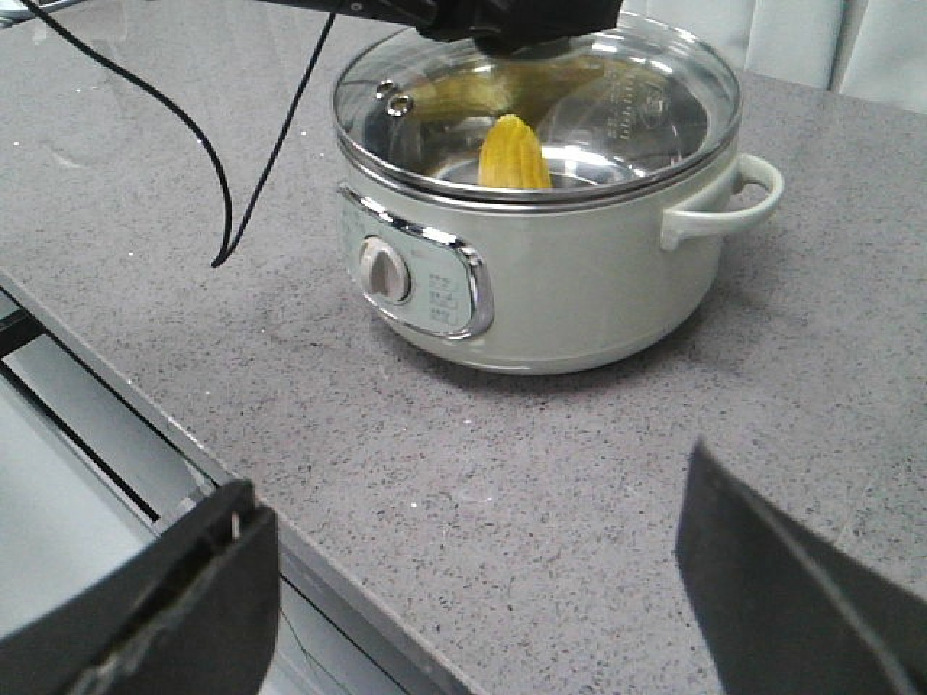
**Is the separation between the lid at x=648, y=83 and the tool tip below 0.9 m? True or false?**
True

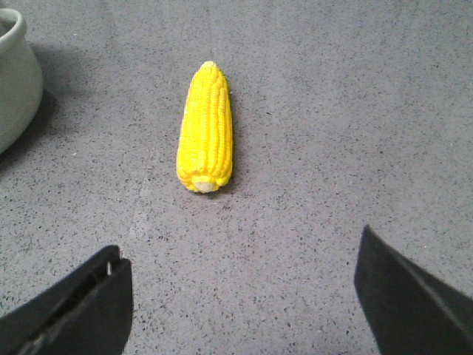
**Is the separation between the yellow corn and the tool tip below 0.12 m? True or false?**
False

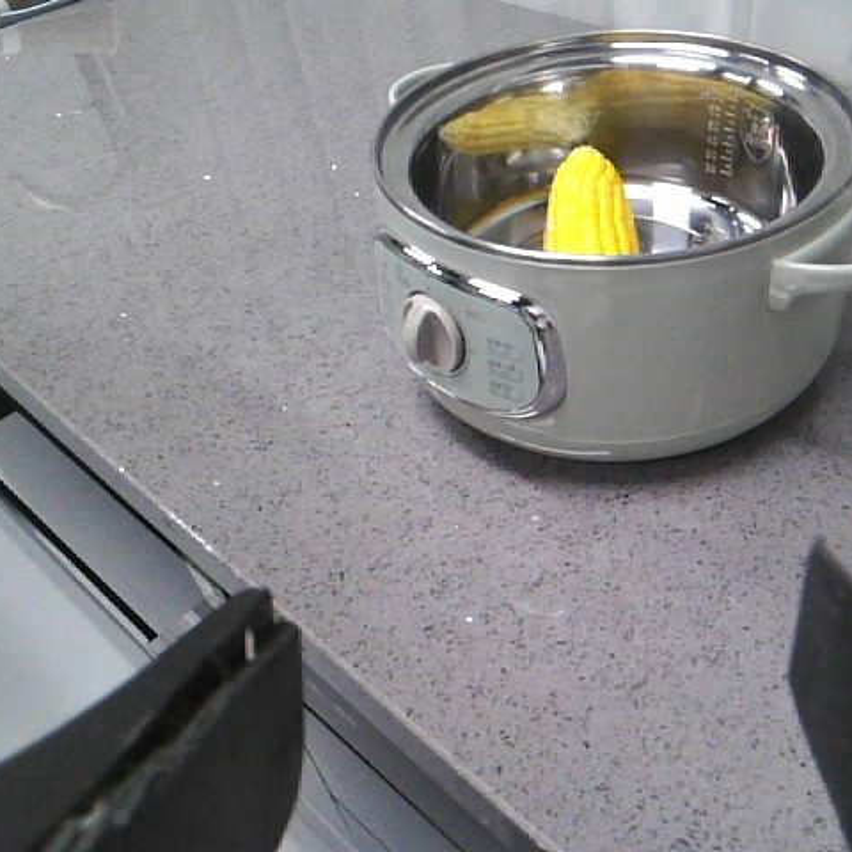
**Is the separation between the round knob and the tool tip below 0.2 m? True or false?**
False

